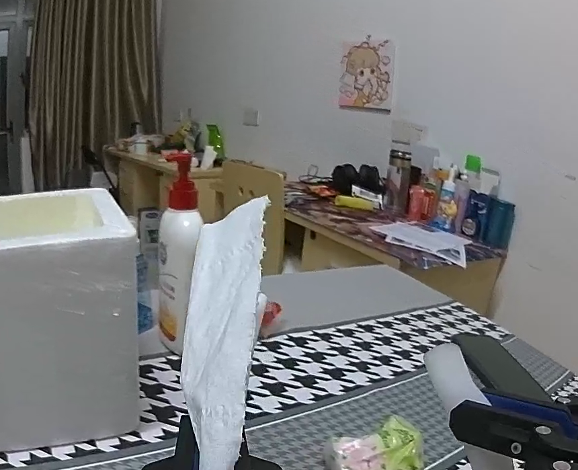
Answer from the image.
pixel (286, 295) vs pixel (24, 66), which is further away

pixel (24, 66)

Tell which is farther away: pixel (494, 174) or pixel (205, 33).

pixel (205, 33)

Looking at this photo, would you say pixel (367, 358) is nearer to the camera than pixel (518, 456)? Write 1 for yes and 0 for no.

0

Does pixel (240, 150) fall at a range of less than 10 feet from the camera? Write 1 for yes and 0 for no.

1

Kindly provide the distance between pixel (367, 358) and pixel (286, 295). Answer in feet. Leave out the unit.

0.6

